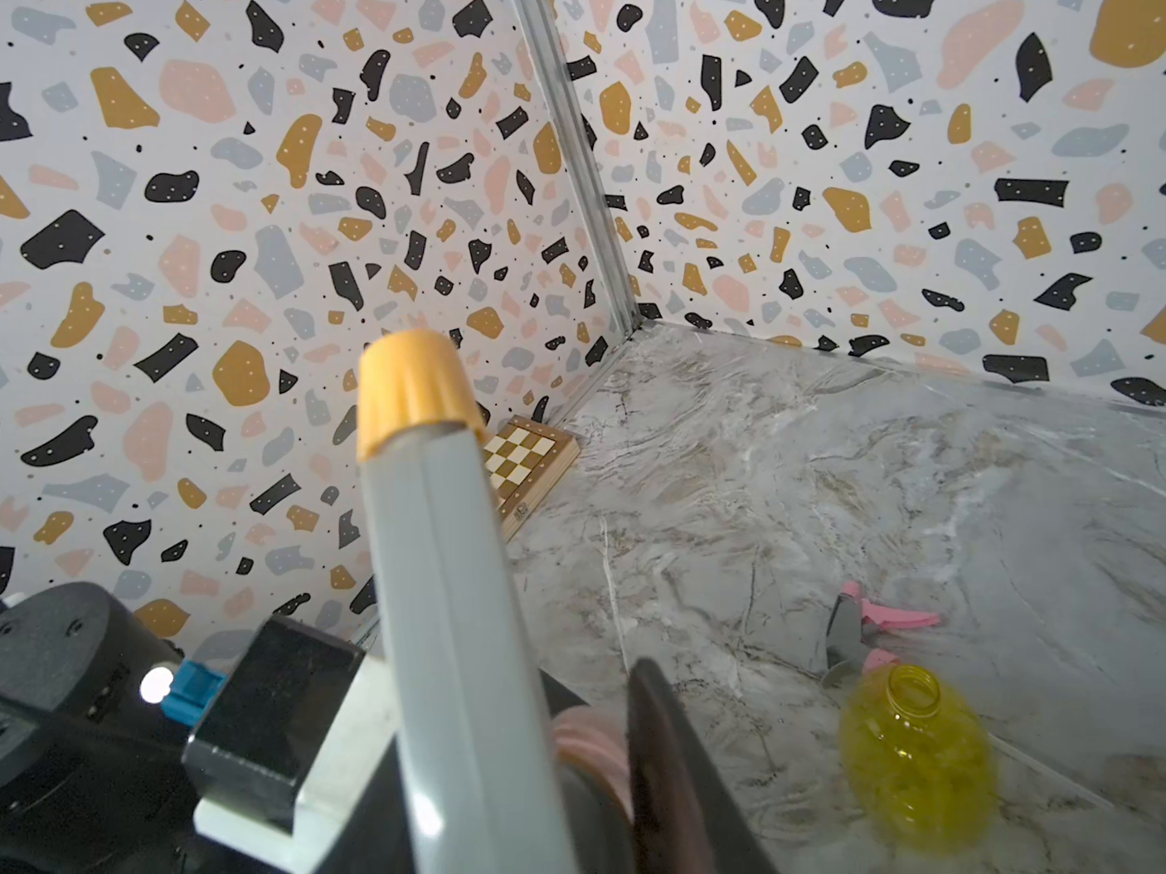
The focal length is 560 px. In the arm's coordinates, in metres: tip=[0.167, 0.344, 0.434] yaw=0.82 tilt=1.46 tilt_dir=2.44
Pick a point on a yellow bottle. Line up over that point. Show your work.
Yellow bottle: pixel (911, 737)
Where the gripper would land: (547, 691)
Offset right in the image ≈ 0.104 m
Offset up in the image ≈ 0.114 m, ignoring height (the point only appears below the landing spot because of the viewpoint)
Image right, in the arm's axes = (cos(yaw), sin(yaw)) = (cos(0.82), sin(0.82)) = (0.682, 0.731)
Image up, in the arm's axes = (-sin(yaw), cos(yaw)) = (-0.731, 0.682)
Move = offset right × image right + offset up × image up = 0.104 × (0.682, 0.731) + 0.114 × (-0.731, 0.682) = (-0.012, 0.154) m
New position = tip + move = (0.167, 0.344) + (-0.012, 0.154) = (0.155, 0.498) m
Length of the move = √((-0.012)² + 0.154²) = 0.154 m
Lined up before the move (within 0.02 m)? 0.154 ≥ 0.02, so no
